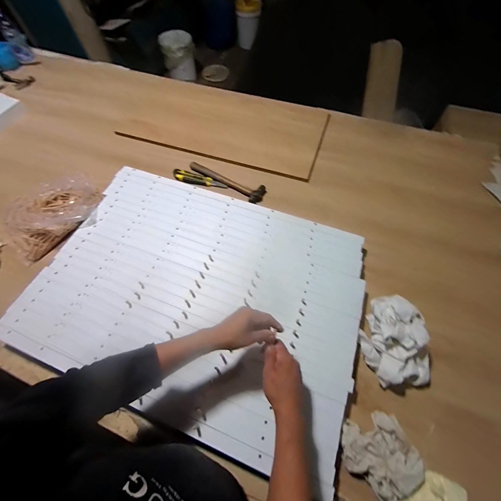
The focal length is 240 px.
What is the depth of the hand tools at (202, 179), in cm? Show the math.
Edge pixels: (173, 173), (227, 186)
Real size across the view ≈ 18.8 cm
Size in pixels = √((227 − 173)² + (186 − 173)²) = 56 px
Depth = focal length × real size / size in pixels = 240 × 18.8 / 56 = 80.6 cm
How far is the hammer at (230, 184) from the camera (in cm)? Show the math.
Edge pixels: (189, 166), (266, 192)
Real size across the view ≈ 27.4 cm
Size in pixels = √((266 − 189)² + (192 − 166)²) = 81 px
Depth = focal length × real size / size in pixels = 240 × 27.4 / 81 = 81.2 cm
